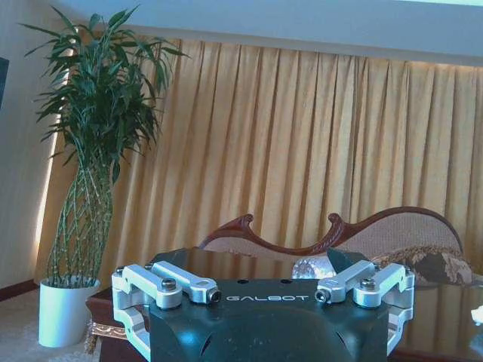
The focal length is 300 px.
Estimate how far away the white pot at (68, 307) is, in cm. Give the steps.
True size ~ 33.3 cm
Opposite edges: (67, 344), (69, 288)
Size in the image = sqrt((69 - 67)**2 + (344 - 288)**2) = 56 px
Distance = focal length * true size / size in the image = 300 * 33.3 / 56 = 178.4 cm
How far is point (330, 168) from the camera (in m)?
2.421
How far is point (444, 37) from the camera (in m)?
2.013
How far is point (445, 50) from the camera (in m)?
2.166
